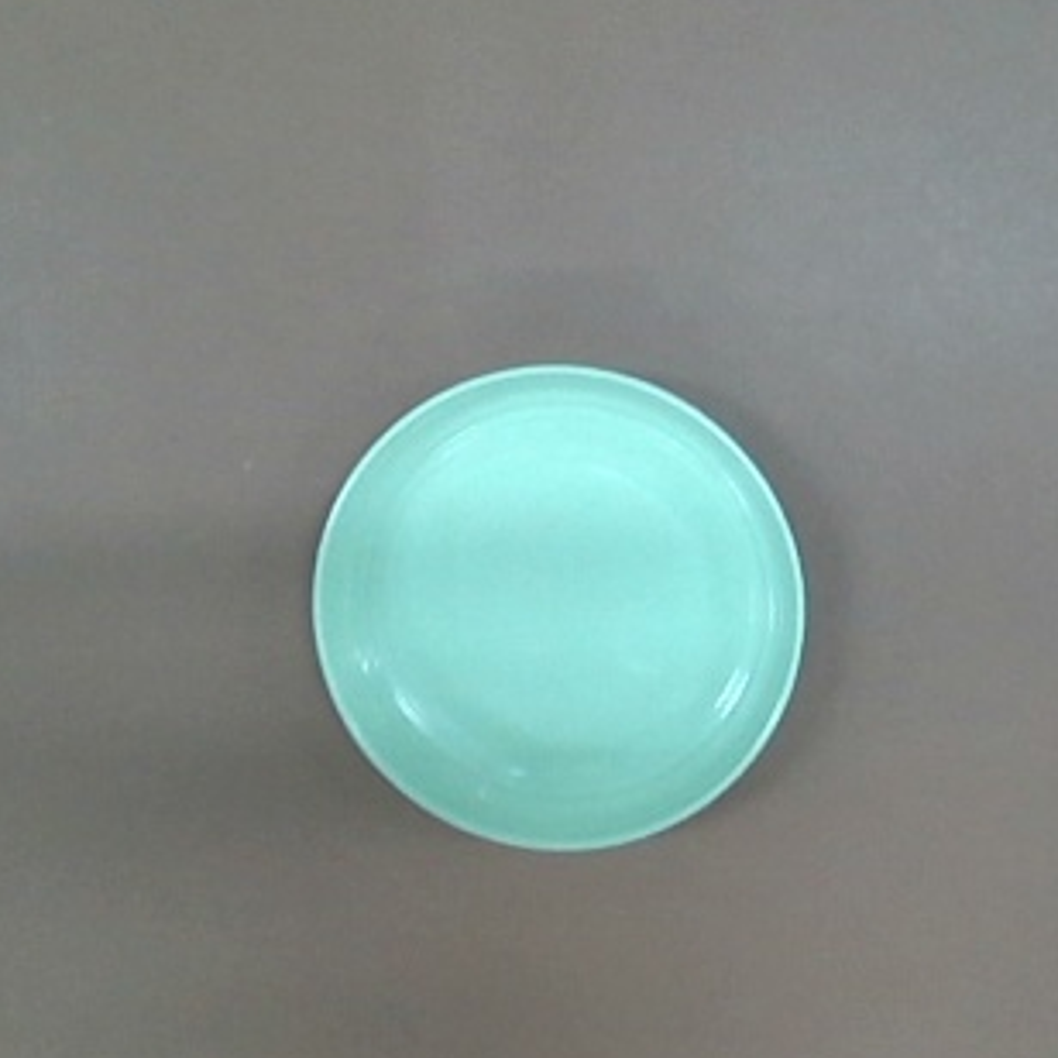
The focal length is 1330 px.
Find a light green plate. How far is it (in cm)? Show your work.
Position in the image: (558, 609)
Opposite edges: (314, 606), (802, 606)
Size in pixels = 802 - 314 = 488 px
True size ≈ 19.7 cm
Distance from the camera = focal length * true size / size in pixels = 1330 * 19.7 / 488 = 53.7 cm
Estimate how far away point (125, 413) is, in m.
0.55
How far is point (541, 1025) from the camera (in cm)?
59.4
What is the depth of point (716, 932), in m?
0.58
